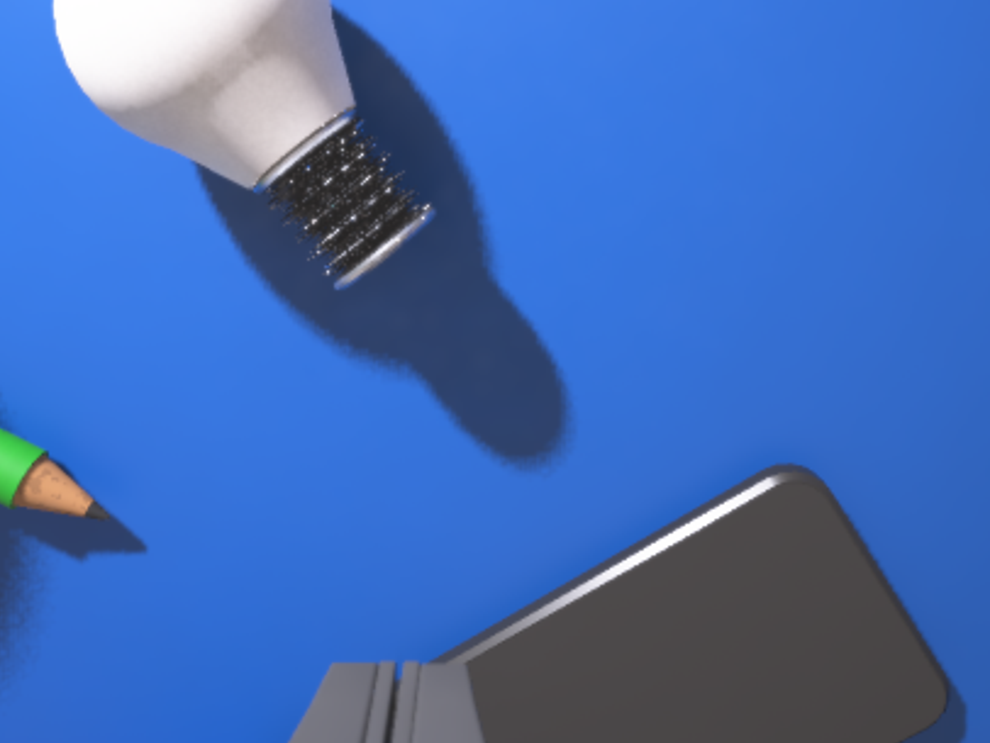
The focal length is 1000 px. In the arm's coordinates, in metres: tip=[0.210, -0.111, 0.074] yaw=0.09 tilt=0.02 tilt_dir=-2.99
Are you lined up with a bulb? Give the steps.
Bulb: pixel (227, 57)
Going straight down, the gripper lands at: (447, 420)
Gap right in the image: about -0.035 m
Gap up in the image: about 0.079 m
Image right, in the arm's axes = (cos(yaw), sin(yaw)) = (cos(0.09), sin(0.09)) = (0.996, 0.090)
Image up, in the arm's axes = (-sin(yaw), cos(yaw)) = (-0.090, 0.996)
Move = gap right * image right + gap up * image up = -0.035 * (0.996, 0.090) + 0.079 * (-0.090, 0.996) = (-0.042, 0.076) m
Target = tip + move = (0.210, -0.111) + (-0.042, 0.076) = (0.168, -0.035) m
Distance to move = sqrt((-0.042)^2 + 0.076^2) = 0.087 m
Lined up (within 0.02 m)? 0.087 >= 0.02, so no
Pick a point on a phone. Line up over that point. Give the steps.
Phone: pixel (688, 685)
Going straight down, the gripper lands at: (447, 420)
Gap right in the image: about 0.057 m
Gap up in the image: about -0.060 m
Image right, in the arm's axes = (cos(yaw), sin(yaw)) = (cos(0.09), sin(0.09)) = (0.996, 0.090)
Image up, in the arm's axes = (-sin(yaw), cos(yaw)) = (-0.090, 0.996)
Move = gap right * image right + gap up * image up = 0.057 * (0.996, 0.090) + (-0.060) * (-0.090, 0.996) = (0.062, -0.055) m
Target = tip + move = (0.210, -0.111) + (0.062, -0.055) = (0.272, -0.166) m
Distance to move = sqrt(0.062^2 + (-0.055)^2) = 0.083 m
Already lined up (within 0.02 m)? 0.083 >= 0.02, so no
